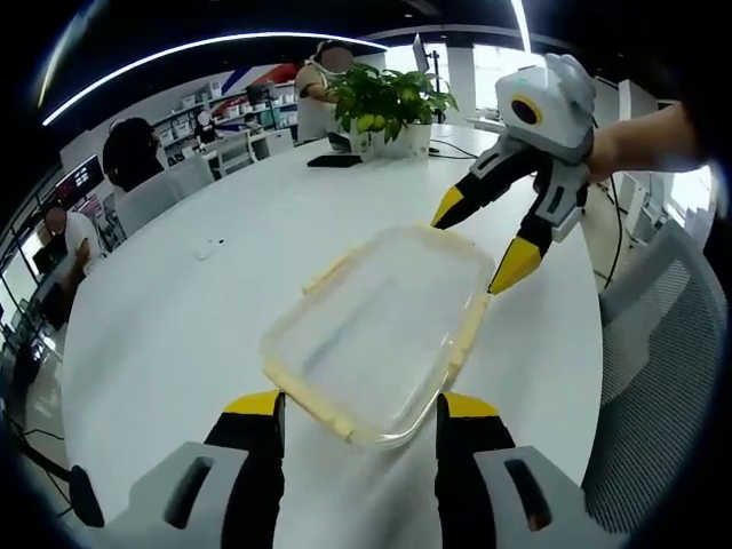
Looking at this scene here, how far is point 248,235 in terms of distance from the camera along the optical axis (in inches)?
15.28

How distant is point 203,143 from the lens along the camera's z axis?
314.9cm

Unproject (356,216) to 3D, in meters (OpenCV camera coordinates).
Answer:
(-0.011, -0.109, 0.392)

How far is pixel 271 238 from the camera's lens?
36.8cm

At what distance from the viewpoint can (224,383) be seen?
7.35 inches

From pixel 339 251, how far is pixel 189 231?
0.411 meters

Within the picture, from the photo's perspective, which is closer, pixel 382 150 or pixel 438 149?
pixel 382 150

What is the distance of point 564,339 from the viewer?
0.604ft

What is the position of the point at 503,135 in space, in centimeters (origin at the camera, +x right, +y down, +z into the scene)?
(13.2, -13.8, 16.7)

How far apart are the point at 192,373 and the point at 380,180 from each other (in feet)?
1.692

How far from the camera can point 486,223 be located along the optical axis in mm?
352

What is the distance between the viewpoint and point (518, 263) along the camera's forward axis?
14.3cm

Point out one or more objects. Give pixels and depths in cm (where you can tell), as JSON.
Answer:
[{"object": "grey mesh chair", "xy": [658, 378]}, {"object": "clear plastic food container", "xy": [378, 326]}, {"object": "dark phone", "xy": [332, 161], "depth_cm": 66.7}, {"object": "white table", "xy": [172, 332], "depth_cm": 23.6}, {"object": "potted plant", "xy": [389, 103], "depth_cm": 54.2}]

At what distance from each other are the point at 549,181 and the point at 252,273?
1.147 feet

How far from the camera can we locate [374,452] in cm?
14.2

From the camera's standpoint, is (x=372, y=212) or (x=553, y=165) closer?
(x=553, y=165)

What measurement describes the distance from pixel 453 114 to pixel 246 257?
550.1 centimetres

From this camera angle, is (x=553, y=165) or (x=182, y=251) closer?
(x=553, y=165)
